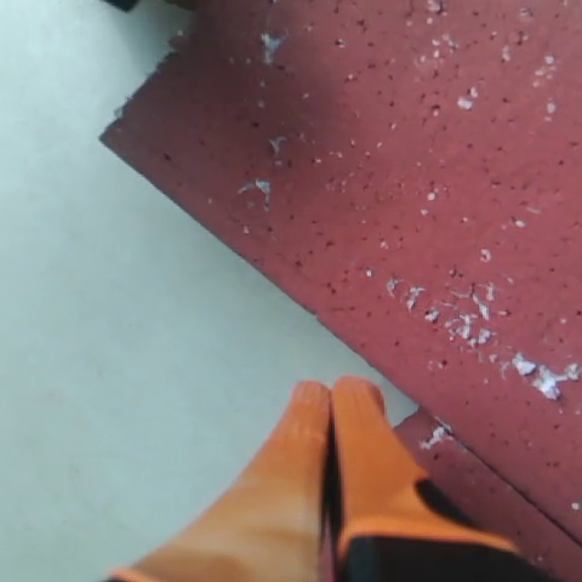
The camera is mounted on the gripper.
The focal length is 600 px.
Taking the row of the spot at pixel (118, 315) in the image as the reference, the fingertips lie below it.
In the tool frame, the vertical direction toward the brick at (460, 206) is up.
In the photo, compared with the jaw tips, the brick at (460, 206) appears higher.
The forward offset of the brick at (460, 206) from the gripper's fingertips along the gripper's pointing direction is 6 centimeters.
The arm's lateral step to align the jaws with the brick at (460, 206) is 4 centimeters to the right.
